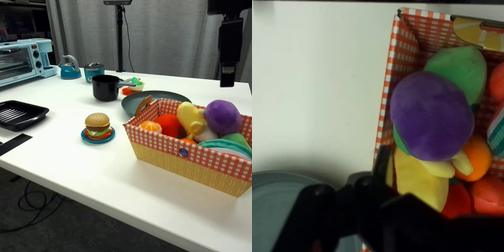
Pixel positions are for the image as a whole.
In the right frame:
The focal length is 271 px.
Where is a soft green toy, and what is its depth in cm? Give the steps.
Pixel: (463, 65)
Edge pixels: (439, 51), (485, 85)
Size in pixels = √((485 − 439)² + (85 − 51)²) = 57 px
Real size ≈ 6.0 cm
Distance from the camera = focal length × real size ÷ size in pixels = 271 × 6.0 ÷ 57 = 28.5 cm
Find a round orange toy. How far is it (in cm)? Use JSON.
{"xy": [479, 158], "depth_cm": 30.5}
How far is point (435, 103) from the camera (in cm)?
21.9
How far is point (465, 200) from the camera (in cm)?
30.6
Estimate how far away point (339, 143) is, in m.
0.364
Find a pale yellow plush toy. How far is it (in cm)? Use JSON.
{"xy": [417, 180], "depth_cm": 25.0}
